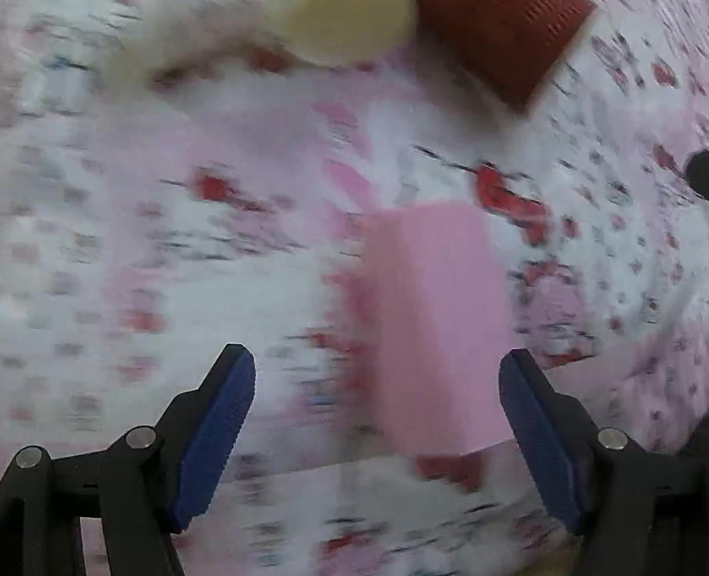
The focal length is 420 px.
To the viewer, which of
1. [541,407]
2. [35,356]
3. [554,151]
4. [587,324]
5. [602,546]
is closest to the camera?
[602,546]

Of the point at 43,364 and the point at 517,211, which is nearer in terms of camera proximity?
the point at 43,364

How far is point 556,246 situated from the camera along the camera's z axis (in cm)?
22.5

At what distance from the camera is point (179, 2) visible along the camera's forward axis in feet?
0.523

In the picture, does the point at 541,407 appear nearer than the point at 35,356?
Yes

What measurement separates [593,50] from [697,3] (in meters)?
0.245

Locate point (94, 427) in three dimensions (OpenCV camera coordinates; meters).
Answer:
(-0.123, 0.069, 0.164)

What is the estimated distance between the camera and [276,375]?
18.6 cm

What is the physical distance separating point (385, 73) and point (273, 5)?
8.2 cm

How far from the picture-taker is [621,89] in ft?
0.848

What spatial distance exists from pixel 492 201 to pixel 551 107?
98 mm

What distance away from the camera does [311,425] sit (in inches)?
7.38

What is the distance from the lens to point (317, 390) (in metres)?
0.189

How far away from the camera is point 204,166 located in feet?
0.689

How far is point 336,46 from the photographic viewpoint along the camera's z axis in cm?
20.9

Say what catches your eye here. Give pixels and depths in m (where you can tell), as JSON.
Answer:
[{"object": "red cup", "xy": [492, 10], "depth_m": 0.183}, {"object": "white cup", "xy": [344, 5], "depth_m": 0.179}, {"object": "pink cup", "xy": [437, 332]}]

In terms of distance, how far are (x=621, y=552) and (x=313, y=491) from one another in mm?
159

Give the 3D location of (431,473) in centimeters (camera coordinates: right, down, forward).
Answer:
(3.8, 9.5, 19.8)
